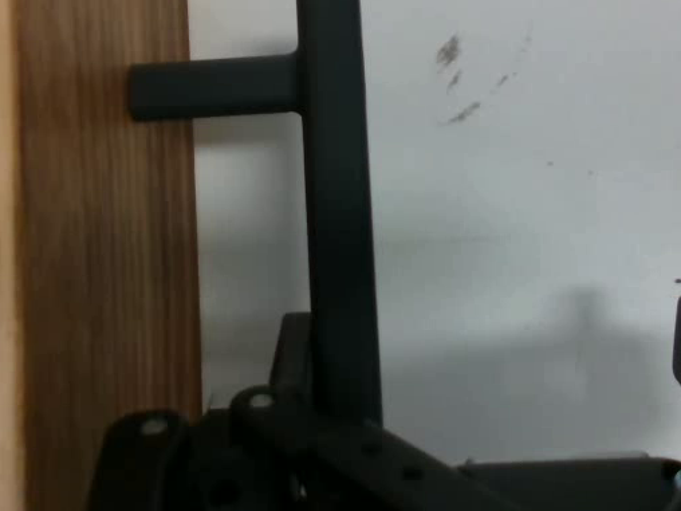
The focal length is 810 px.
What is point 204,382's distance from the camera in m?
0.25

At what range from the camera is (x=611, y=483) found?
0.370 ft

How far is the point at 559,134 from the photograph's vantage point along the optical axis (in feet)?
0.78

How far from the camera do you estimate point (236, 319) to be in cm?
24.6

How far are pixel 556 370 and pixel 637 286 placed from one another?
3.3 cm

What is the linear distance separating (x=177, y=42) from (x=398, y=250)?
9.1 centimetres

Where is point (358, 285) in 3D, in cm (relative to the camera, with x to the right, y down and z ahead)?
(0.4, 0.6, 17.5)

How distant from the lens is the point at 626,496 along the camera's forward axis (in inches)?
4.32

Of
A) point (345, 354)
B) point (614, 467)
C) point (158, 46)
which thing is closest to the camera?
point (614, 467)

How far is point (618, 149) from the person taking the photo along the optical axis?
235mm

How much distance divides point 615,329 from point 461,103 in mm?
80

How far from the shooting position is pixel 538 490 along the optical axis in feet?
0.37

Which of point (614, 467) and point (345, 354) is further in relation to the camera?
point (345, 354)

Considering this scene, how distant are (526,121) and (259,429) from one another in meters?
0.15

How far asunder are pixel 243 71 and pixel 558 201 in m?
0.10

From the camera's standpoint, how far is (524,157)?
23.9cm

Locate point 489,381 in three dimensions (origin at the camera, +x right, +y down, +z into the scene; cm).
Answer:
(4.3, 3.7, 23.6)

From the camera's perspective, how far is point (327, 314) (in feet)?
0.57

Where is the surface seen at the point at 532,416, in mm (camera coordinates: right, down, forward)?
(55, 46, 233)

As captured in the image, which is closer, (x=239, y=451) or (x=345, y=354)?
(x=239, y=451)

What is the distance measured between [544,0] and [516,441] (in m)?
0.13

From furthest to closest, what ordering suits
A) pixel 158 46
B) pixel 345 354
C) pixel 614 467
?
pixel 158 46
pixel 345 354
pixel 614 467
